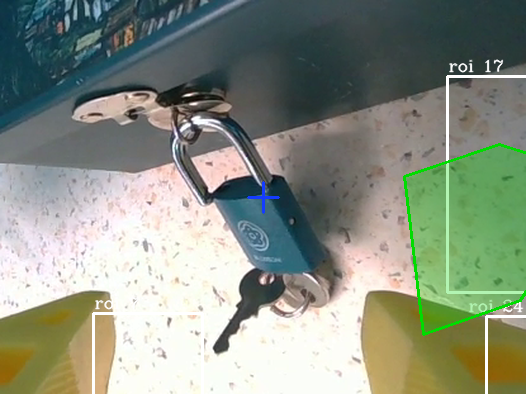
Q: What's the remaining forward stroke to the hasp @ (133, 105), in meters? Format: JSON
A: {"answer_m": 0.025}
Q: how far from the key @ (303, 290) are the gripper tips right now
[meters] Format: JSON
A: {"answer_m": 0.047}
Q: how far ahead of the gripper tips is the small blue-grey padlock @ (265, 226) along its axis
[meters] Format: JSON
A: {"answer_m": 0.032}
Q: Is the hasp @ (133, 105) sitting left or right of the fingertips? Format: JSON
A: {"answer": "left"}
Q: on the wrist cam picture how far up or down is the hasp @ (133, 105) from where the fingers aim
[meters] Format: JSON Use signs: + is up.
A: {"up_m": 0.032}
